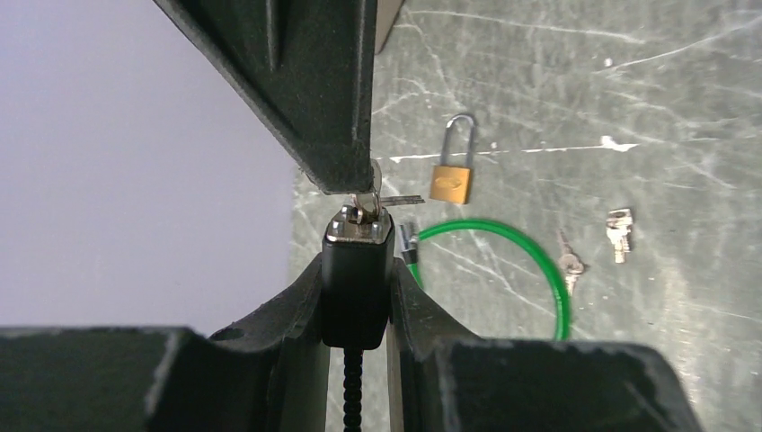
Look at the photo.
**From end to end, how long is the brass padlock at 451,180?
(a) 6.2 centimeters
(b) 21.9 centimeters
(c) 11.7 centimeters
(d) 41.2 centimeters**
c

